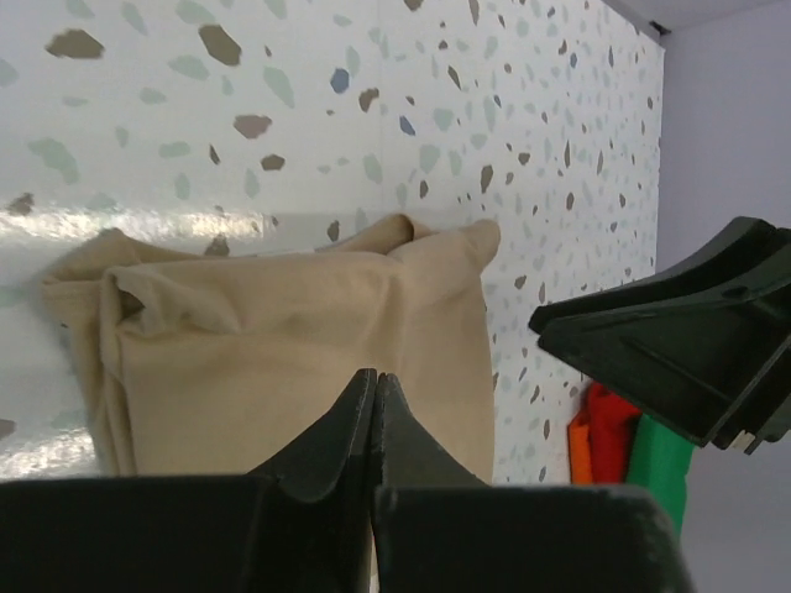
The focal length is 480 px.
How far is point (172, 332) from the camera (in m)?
0.190
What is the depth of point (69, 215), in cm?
19.2
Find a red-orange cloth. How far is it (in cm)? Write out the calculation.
Position in the image: (613, 416)
Edge pixels: (590, 433), (634, 433)
Apparent size = 634 - 590 = 44 px
Physical size ≈ 4.4 cm
Depth = focal length * physical size / apparent size = 480 * 4.4 / 44 = 48.0 cm
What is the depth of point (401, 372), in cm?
29.6
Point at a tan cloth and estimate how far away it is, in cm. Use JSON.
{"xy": [210, 358], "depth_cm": 20.6}
